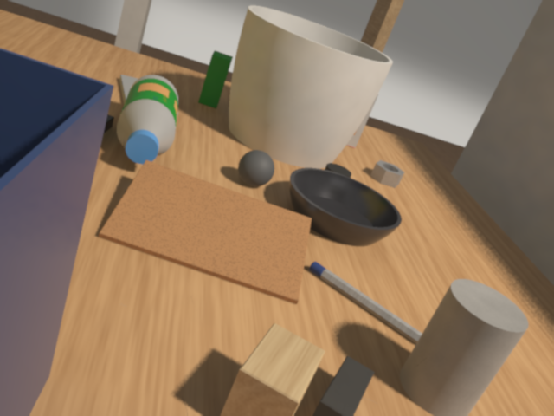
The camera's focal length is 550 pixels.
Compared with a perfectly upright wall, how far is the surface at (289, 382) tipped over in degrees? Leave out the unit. 90
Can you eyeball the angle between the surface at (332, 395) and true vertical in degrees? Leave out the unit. 90
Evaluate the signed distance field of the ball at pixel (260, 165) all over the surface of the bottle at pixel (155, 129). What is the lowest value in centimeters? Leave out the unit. 7
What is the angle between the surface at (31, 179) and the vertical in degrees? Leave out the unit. 0
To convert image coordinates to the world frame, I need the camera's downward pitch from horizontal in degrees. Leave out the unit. 24
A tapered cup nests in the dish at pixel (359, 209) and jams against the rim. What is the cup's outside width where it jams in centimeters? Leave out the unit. 12
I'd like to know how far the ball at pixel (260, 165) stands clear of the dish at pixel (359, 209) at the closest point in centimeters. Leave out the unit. 2
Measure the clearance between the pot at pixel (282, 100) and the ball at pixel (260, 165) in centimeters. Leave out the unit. 8
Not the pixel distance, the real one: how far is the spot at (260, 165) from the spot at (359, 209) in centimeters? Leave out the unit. 13
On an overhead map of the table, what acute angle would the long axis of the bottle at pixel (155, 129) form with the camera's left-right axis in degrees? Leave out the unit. 82
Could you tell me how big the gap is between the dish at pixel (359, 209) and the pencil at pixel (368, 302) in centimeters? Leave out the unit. 6
